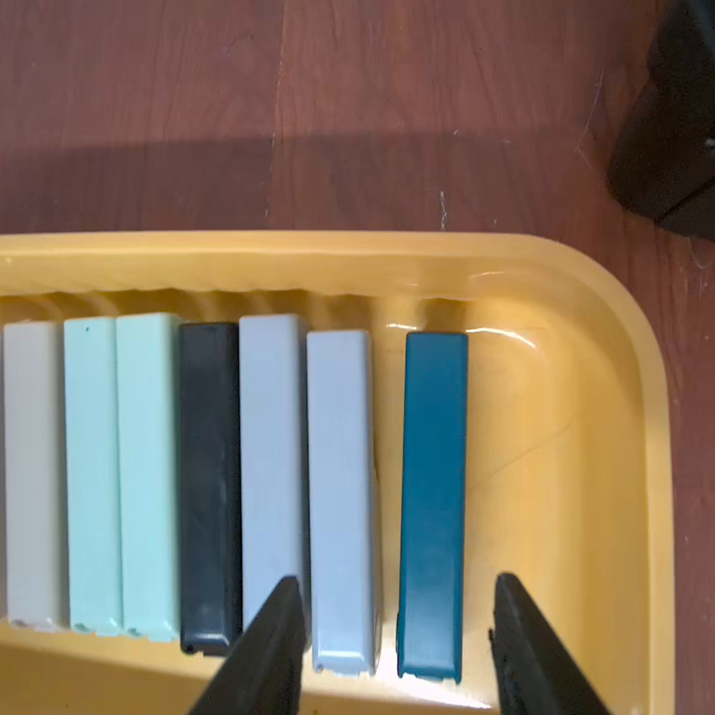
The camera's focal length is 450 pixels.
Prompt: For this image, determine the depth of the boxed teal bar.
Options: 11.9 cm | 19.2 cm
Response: 19.2 cm

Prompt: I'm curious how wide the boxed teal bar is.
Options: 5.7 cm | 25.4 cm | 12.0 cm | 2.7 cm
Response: 2.7 cm

